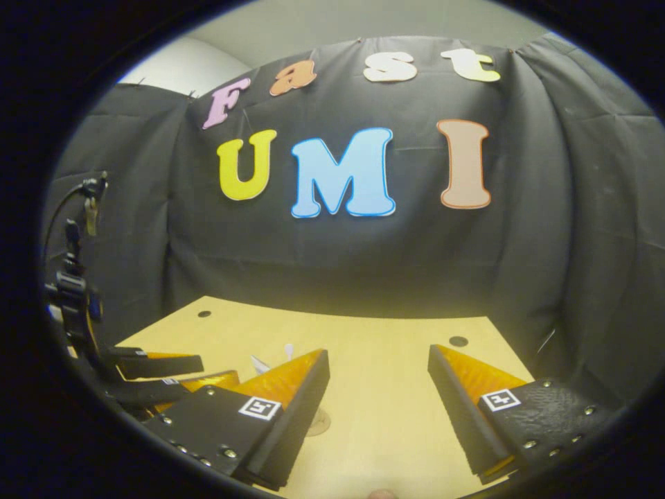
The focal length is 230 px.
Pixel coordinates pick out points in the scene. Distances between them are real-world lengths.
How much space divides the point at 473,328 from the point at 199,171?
1385mm

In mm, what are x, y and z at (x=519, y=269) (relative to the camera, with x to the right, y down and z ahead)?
(524, 61, 464)

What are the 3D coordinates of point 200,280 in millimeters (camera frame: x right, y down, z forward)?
(-715, 175, 1028)

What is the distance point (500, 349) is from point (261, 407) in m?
0.58

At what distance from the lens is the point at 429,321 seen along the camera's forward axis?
609 millimetres

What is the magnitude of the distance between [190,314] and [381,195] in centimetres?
83.7

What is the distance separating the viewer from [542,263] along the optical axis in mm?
418

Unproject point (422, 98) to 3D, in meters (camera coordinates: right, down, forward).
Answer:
(0.257, -0.566, 0.518)

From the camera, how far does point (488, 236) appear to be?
519 mm

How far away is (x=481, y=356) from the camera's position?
38.1 cm

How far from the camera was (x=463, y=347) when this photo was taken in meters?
0.44

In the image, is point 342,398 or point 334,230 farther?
point 334,230

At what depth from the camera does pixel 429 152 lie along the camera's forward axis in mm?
543

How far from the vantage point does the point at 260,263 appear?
861 millimetres

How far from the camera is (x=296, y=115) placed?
2.362ft

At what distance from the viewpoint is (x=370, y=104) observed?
1.958 ft

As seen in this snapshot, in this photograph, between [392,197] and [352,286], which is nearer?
[392,197]

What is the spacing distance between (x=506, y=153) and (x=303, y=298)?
0.88 m

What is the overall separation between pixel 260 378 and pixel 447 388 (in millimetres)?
107

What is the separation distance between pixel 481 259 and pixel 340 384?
53.3 cm

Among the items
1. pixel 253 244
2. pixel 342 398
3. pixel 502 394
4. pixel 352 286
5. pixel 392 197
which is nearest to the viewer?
pixel 502 394

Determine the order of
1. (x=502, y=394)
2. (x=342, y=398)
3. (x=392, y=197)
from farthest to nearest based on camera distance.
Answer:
(x=392, y=197) > (x=342, y=398) > (x=502, y=394)

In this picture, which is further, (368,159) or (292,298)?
(292,298)
